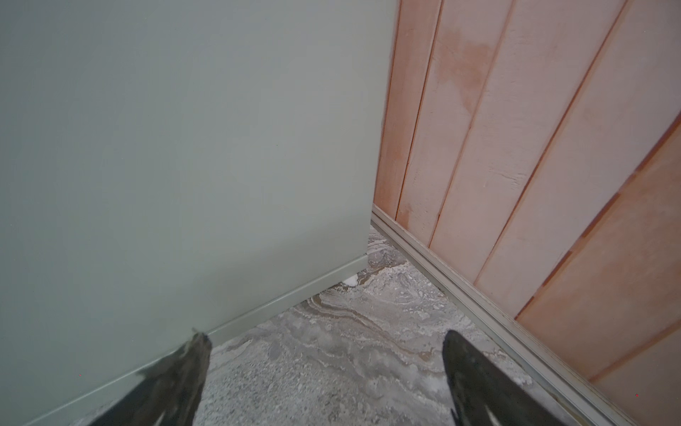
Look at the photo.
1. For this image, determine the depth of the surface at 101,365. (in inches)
~6.2 inches.
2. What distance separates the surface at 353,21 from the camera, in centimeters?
~12.5 centimeters.
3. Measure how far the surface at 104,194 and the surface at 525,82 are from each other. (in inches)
~11.7 inches.
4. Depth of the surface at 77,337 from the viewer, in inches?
~5.5 inches.
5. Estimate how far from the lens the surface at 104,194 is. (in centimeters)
~10.9 centimeters.
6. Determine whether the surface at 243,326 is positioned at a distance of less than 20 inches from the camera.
Yes.
